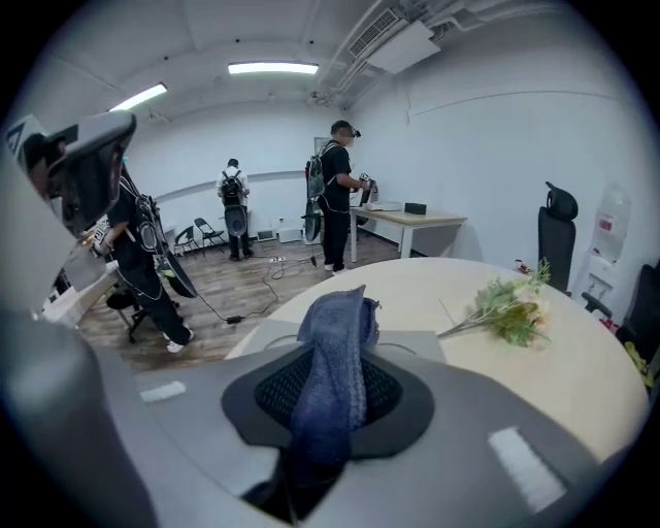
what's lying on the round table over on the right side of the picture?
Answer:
a bunch of flowers with green leaves
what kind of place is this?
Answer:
it's an office-like room with white walls and a wood-look floor.
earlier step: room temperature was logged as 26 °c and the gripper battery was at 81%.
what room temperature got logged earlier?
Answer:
26 °c
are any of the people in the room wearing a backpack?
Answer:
yes, there are people with backpacks on.
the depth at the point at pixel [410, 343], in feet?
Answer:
0.5
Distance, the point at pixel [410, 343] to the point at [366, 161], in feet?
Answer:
12.4
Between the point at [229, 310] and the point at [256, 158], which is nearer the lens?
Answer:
point at [229, 310]
